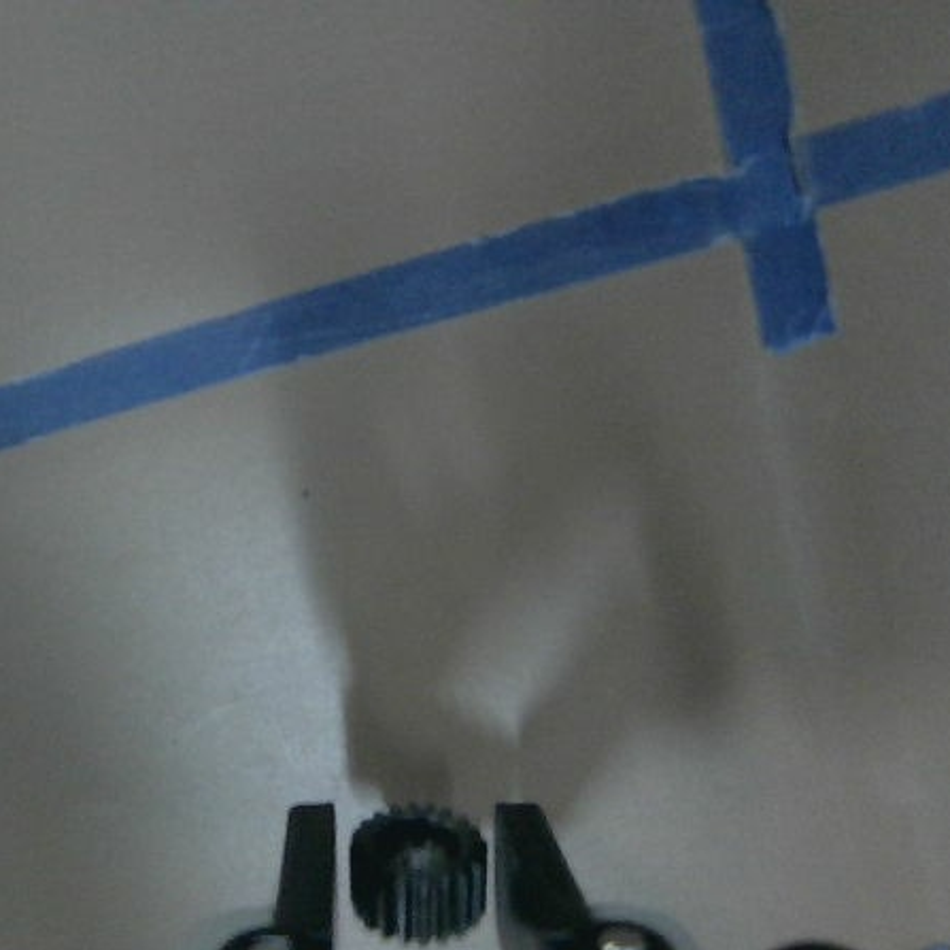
[request] From the camera, how far is the small black toothed bearing gear?
[1] 31.0 cm [2] 7.1 cm [3] 14.9 cm
[reply] [3] 14.9 cm
[request] Would the small black toothed bearing gear make it through a 4 cm-wide passage?
[1] Yes [2] No
[reply] [1] Yes
